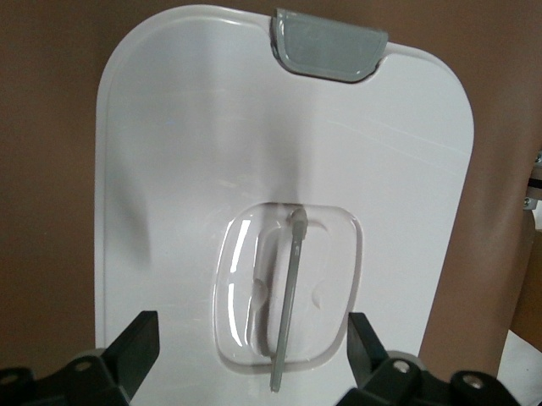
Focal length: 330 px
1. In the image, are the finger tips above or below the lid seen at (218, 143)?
The finger tips appear below the lid seen at (218, 143) in the image.
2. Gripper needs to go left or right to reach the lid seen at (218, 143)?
That's left.
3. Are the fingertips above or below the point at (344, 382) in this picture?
In the picture, the fingertips are above the point at (344, 382).
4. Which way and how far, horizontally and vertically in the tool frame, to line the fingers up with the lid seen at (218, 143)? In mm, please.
Shift 20mm to the left and 95mm up.
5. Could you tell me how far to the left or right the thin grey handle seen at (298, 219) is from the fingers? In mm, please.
26mm to the right.
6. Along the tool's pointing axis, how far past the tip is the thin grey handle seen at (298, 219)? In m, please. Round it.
0.04m forward.
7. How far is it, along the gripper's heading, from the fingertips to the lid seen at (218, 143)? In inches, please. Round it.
Close to 1in.
